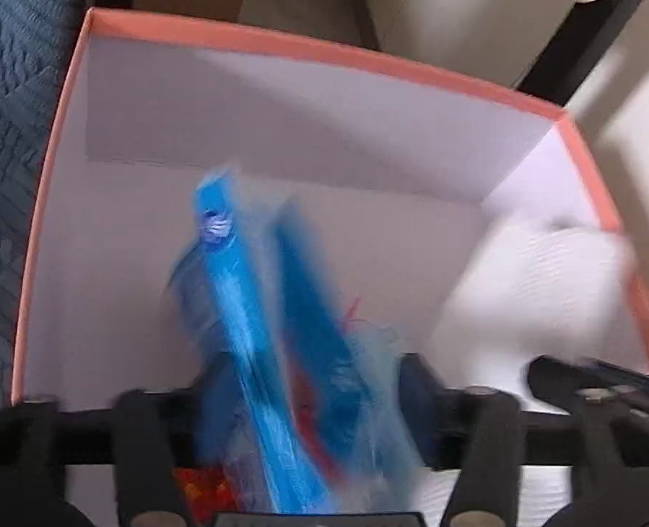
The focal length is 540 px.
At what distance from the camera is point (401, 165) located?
36.7cm

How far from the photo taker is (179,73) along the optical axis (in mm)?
266

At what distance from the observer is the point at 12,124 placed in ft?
0.977

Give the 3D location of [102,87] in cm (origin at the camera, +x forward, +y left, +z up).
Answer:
(26.1, 11.9, 9.4)

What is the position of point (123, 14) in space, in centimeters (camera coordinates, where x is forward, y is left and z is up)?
(22.9, 9.8, 12.0)

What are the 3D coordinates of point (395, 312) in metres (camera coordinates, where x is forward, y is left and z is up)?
(0.346, -0.046, -0.032)

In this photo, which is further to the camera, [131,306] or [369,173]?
[369,173]

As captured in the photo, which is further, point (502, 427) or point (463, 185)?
point (463, 185)

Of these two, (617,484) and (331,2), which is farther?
(331,2)

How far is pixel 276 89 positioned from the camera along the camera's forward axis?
0.289 m

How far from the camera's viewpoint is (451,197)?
0.407m

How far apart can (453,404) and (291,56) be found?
22.0cm

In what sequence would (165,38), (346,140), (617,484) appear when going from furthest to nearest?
(346,140) > (165,38) > (617,484)

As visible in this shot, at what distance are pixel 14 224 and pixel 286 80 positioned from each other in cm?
18.1

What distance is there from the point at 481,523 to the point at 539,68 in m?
0.392

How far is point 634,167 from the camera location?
16.97 inches

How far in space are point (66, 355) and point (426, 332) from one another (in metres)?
0.221

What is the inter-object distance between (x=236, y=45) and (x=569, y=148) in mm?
221

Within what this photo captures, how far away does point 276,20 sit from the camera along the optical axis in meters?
1.002

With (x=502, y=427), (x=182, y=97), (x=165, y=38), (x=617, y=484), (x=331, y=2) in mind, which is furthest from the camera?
(x=331, y=2)

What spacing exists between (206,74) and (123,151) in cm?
8.2

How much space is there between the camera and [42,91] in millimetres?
280

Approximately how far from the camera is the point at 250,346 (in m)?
0.135
